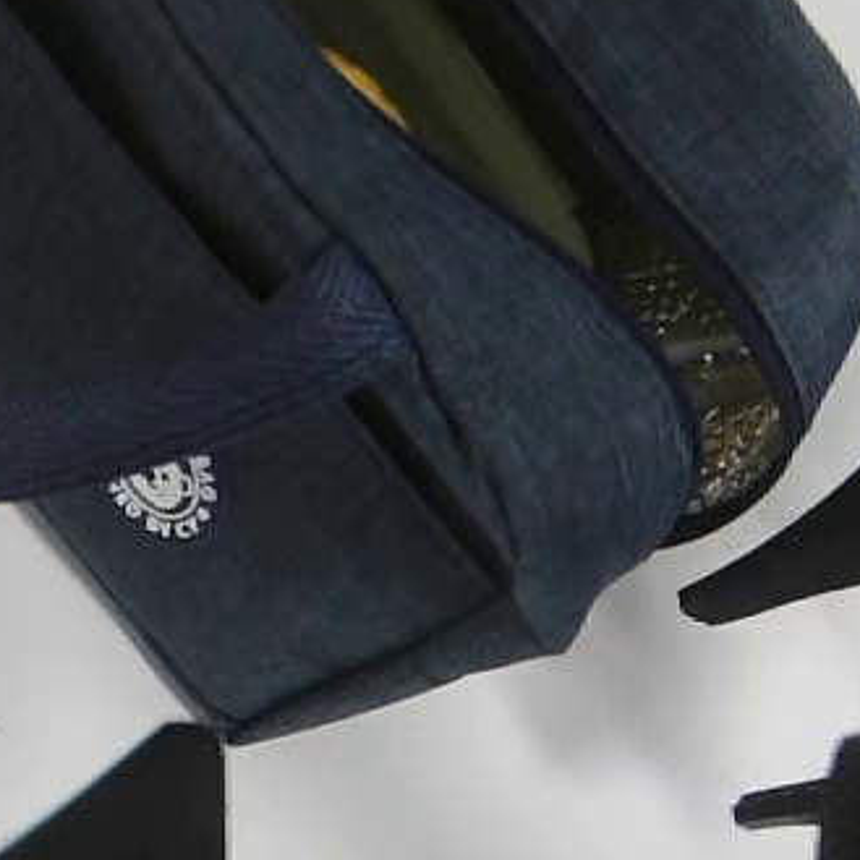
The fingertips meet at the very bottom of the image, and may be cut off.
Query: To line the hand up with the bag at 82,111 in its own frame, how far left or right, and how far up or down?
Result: Go 8.3 centimeters to the left and 5.5 centimeters up.
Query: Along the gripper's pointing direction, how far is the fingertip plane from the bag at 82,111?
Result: Something like 14.9 centimeters.
